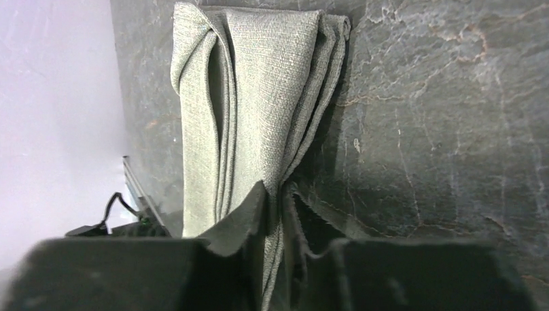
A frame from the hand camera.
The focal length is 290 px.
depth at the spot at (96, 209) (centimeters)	74
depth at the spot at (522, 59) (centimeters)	7
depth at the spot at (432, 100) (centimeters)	9
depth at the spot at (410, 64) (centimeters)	10
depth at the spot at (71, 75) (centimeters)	63
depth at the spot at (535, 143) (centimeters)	7
